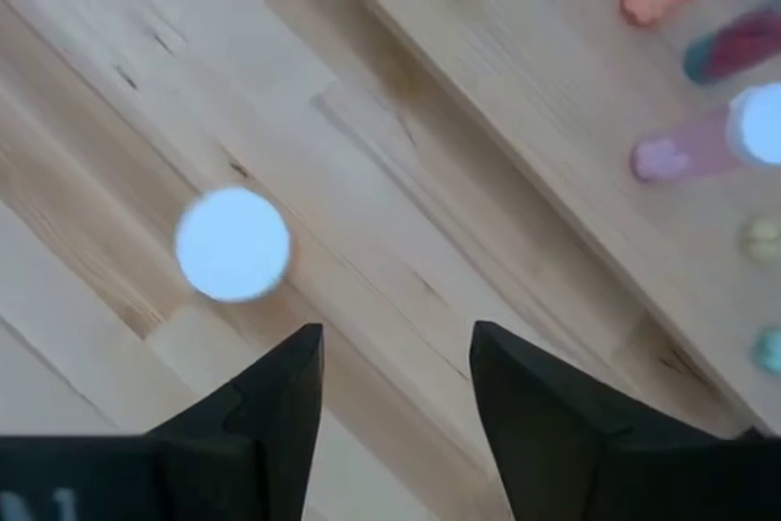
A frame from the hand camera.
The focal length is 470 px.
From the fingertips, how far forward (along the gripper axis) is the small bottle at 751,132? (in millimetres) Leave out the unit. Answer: 63
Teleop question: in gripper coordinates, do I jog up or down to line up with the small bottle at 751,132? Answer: up
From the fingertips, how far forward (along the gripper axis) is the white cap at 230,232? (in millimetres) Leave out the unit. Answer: 85
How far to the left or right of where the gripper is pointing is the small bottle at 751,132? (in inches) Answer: right by 4.7
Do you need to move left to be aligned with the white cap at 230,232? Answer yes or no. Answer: Yes.
